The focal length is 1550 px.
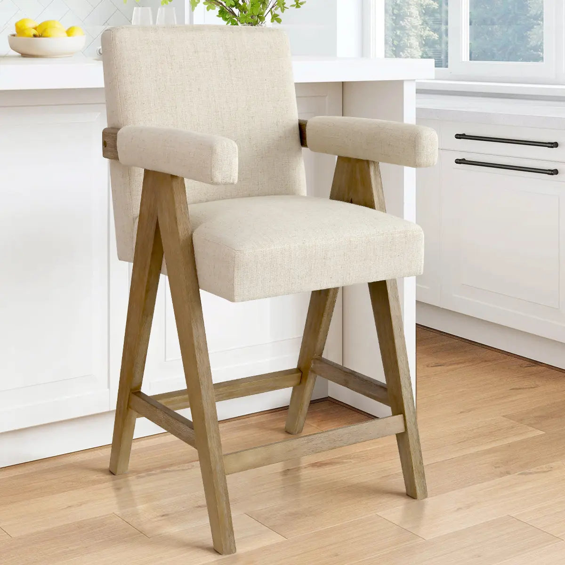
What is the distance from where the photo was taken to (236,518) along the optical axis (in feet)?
11.3

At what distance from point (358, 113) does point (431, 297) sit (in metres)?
1.87

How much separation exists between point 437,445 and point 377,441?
16 cm

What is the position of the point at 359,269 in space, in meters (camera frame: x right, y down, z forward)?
(0.16, -0.03, 3.13)

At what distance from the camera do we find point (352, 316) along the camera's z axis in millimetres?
4662

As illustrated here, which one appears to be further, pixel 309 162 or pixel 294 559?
pixel 309 162

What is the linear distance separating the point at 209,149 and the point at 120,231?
0.72 meters

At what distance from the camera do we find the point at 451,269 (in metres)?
6.01

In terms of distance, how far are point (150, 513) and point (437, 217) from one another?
284 cm

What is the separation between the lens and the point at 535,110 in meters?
5.45

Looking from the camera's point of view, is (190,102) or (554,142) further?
(554,142)

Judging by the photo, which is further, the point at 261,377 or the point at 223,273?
the point at 261,377

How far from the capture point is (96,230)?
3.95m

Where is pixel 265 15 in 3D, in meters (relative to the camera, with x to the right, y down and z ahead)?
(-0.05, -0.76, 4.40)

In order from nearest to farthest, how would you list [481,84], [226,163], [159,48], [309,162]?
1. [226,163]
2. [159,48]
3. [309,162]
4. [481,84]

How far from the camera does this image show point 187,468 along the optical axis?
12.8 feet

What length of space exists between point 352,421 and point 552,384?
2.93 ft

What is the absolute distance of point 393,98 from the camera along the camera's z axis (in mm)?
4239

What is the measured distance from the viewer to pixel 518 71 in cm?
662

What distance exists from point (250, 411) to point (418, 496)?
1090mm

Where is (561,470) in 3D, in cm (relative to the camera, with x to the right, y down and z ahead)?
(69, 47, 385)

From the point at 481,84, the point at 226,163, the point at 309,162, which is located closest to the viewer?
the point at 226,163

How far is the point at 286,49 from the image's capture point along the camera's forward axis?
3718 millimetres
